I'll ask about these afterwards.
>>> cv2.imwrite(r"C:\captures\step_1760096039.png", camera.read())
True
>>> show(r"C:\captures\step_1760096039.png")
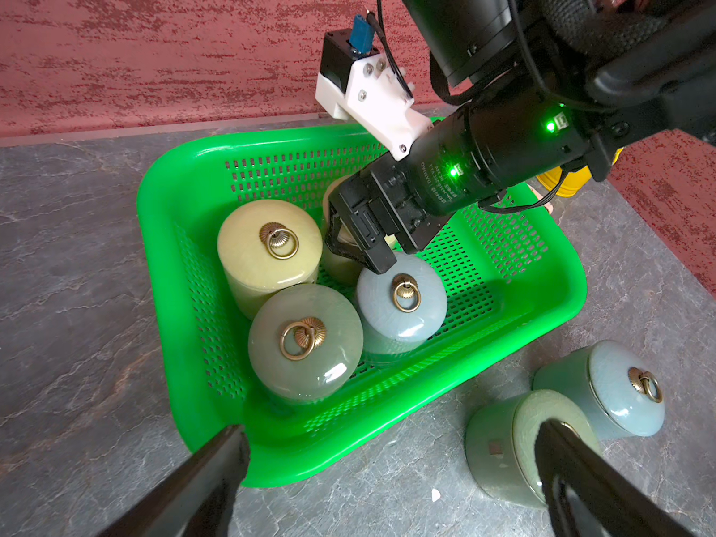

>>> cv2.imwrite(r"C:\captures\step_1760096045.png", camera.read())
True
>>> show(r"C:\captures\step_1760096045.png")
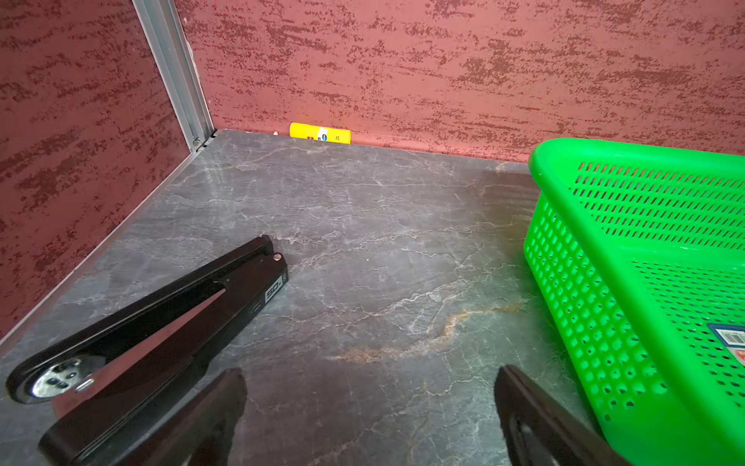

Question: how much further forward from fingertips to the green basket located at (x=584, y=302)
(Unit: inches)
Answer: 2.9 in in the pointing direction.

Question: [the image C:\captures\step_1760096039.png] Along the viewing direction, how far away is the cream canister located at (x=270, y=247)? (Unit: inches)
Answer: I'd say 9.1 in.

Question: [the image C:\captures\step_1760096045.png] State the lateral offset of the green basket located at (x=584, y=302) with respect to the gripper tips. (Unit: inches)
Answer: Roughly 5.7 in right for the green basket located at (x=584, y=302).

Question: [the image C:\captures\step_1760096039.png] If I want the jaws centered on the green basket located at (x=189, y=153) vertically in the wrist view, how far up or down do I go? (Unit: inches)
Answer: That's 2.1 in up, gripper frame.

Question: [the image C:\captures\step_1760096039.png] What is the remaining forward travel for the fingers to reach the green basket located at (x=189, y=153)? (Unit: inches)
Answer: Approx. 8.1 in.

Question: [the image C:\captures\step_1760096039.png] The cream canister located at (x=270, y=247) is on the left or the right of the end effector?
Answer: Left, as far as I can tell.

